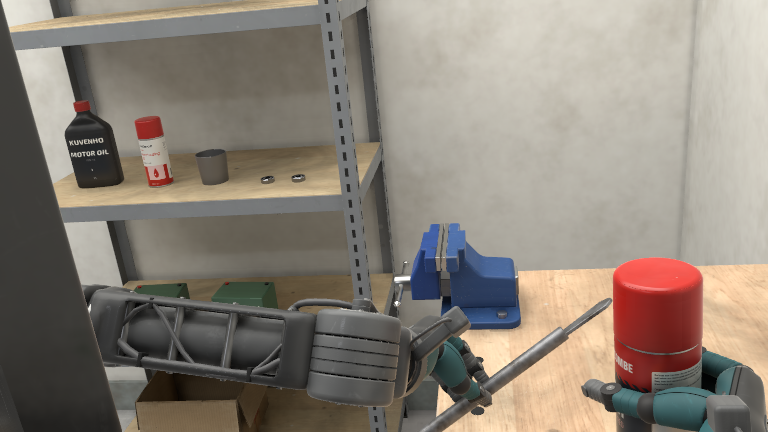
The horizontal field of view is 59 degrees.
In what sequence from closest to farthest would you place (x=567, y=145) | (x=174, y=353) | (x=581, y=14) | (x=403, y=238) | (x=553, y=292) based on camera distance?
1. (x=174, y=353)
2. (x=553, y=292)
3. (x=581, y=14)
4. (x=567, y=145)
5. (x=403, y=238)

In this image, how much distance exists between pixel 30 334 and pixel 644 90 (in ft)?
6.240

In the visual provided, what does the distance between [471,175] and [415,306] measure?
1.560 feet

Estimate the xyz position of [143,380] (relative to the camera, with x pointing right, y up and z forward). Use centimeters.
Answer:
(-85.8, -58.7, 244.3)

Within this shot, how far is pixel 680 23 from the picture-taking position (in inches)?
70.43

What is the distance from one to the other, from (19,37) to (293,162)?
710 mm

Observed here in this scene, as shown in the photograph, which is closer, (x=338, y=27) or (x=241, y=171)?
(x=338, y=27)

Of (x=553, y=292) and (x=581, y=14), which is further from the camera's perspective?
(x=581, y=14)

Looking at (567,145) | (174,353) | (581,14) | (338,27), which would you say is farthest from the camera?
(567,145)

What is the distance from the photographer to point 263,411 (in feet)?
7.248

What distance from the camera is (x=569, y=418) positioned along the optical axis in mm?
880

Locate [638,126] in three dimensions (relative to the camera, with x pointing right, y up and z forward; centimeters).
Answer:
(70.6, 24.8, 190.0)

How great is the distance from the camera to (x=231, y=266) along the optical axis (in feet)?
7.312

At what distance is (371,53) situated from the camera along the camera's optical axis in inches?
73.50

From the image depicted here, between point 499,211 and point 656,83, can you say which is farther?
point 499,211

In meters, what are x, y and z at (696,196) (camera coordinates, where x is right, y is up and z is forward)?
(0.840, 0.052, 1.841)

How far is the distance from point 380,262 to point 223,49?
0.792m

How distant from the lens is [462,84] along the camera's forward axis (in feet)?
6.294

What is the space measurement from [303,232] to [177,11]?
0.772m

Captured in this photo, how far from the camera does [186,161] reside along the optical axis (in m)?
1.990

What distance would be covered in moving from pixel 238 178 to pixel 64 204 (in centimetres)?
43.2

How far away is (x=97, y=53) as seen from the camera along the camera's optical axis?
2020mm

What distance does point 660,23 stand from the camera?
1.795 m
